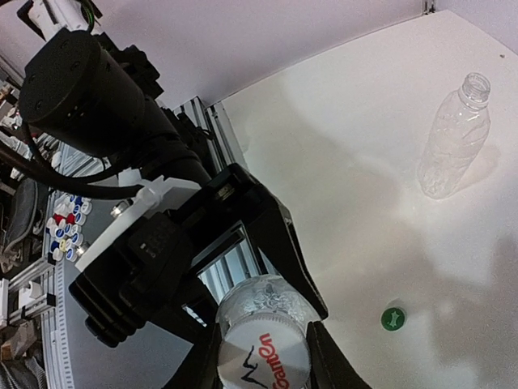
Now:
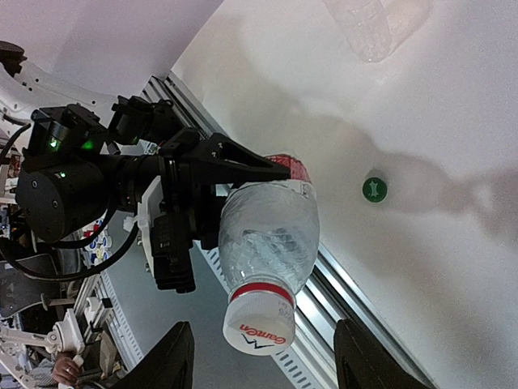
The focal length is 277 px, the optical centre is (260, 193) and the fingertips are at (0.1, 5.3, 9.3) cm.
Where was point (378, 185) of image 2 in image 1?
[399, 317]
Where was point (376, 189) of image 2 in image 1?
[396, 320]
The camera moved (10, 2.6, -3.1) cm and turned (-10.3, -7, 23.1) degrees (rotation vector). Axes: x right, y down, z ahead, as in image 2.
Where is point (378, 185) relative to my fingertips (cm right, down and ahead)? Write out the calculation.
Same point in image 1: (399, 317)
Lens distortion: too large to triangulate
Depth by eye ≈ 30.8 cm
Right of the camera ≈ 14.0 cm
Down from the camera ≈ -1.0 cm
Offset = (right, down, depth) − fingertips = (14.0, -1.0, 30.8) − (0.1, 5.3, 9.3) = (13.9, -6.3, 21.5) cm
Would the fingertips close on that exact spot? no
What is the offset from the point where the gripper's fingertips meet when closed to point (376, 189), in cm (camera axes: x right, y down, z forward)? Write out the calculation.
Same point in image 1: (396, 320)
Lens distortion: too large to triangulate
Depth by eye ≈ 30.7 cm
Right of the camera ≈ 13.8 cm
Down from the camera ≈ -0.5 cm
Offset = (right, down, depth) − fingertips = (13.8, -0.5, 30.7) − (0.1, 5.3, 9.3) = (13.7, -5.8, 21.4) cm
Would the fingertips close on that exact spot? no
